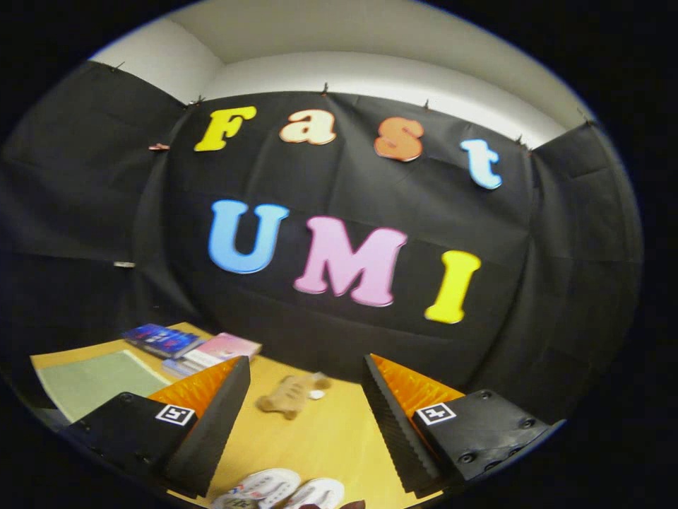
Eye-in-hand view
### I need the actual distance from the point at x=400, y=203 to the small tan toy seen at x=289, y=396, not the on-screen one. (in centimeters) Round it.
about 79 cm

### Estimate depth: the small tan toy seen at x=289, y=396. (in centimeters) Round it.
about 49 cm

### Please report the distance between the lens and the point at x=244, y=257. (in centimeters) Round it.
about 84 cm

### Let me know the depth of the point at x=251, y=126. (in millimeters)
about 869 mm

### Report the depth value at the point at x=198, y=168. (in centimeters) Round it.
about 88 cm

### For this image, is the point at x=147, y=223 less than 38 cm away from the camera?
no

